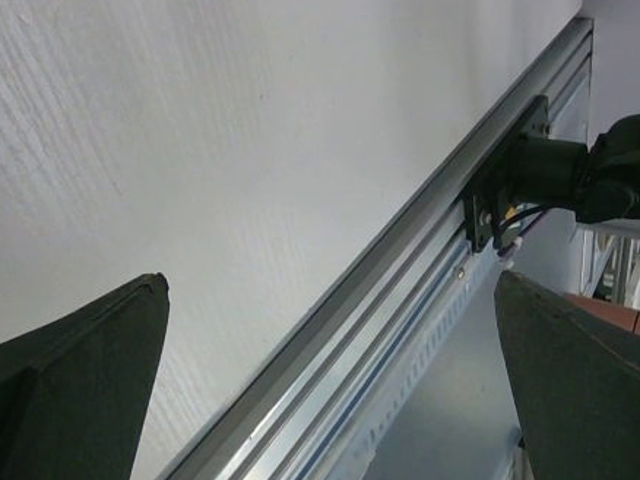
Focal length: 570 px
Estimate the distance from the camera to the rail near (408, 256). I need it in cm. -> ~41.1 centimeters
Tell me which of point (335, 409) and point (383, 439) sits nearer to the lens. -> Point (335, 409)
Measure the straight-line distance from point (335, 409) to the rail near (408, 256). I need it in cm. -> ~11.8 centimeters
